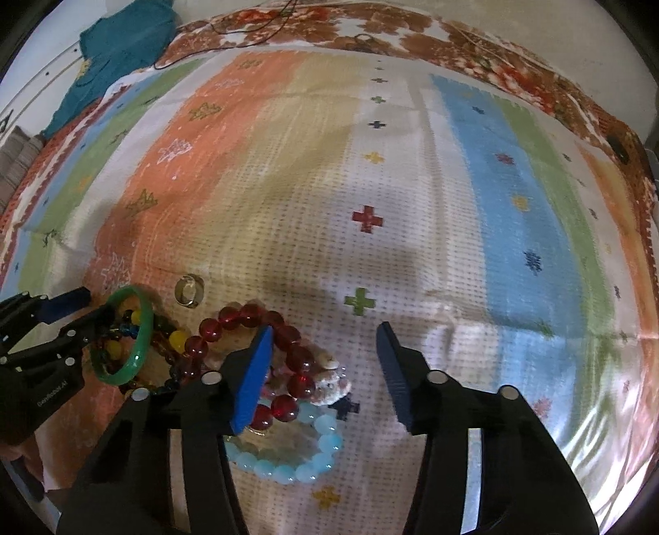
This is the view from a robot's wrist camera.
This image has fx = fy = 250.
| pixel (365,382) depth (from camera) (mm) | 117 |
| camera proximity pixel (271,141) vs pixel (474,317) | pixel (474,317) |
| pixel (288,436) → pixel (478,402) length (mm) | 91 |
| depth of pixel (288,436) (mm) | 106 |
